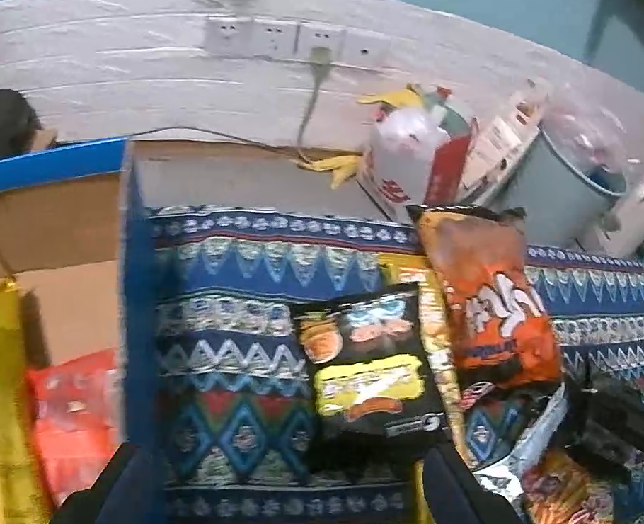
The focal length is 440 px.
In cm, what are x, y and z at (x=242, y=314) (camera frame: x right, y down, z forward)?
(-5.4, 3.5, 29.1)

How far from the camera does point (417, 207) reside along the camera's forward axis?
32.9cm

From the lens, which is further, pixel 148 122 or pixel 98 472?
pixel 148 122

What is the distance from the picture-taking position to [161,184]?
885 mm

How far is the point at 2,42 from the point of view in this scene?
62.3 cm

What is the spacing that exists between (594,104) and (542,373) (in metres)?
0.712

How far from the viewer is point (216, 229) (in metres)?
0.327

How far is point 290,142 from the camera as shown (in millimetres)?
961

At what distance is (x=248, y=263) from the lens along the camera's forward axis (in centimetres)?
31.7

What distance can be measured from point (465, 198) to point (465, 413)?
728 millimetres

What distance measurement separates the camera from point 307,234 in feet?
1.123

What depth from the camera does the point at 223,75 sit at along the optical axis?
80.7 cm

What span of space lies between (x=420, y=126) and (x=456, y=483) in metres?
0.708

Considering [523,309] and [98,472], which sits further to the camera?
[523,309]

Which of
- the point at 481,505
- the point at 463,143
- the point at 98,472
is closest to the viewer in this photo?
the point at 481,505

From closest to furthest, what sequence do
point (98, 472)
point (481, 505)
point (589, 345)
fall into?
point (481, 505), point (98, 472), point (589, 345)

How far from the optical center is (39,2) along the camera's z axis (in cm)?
58.6

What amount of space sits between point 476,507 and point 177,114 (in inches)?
36.94

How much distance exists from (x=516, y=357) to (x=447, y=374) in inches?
2.00

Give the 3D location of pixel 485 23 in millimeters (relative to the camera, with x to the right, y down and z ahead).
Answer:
(331, -488, 735)

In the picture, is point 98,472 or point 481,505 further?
point 98,472

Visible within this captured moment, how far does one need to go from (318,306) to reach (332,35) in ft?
2.163

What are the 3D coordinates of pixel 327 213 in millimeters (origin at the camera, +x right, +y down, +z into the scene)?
(12, -103, 922)
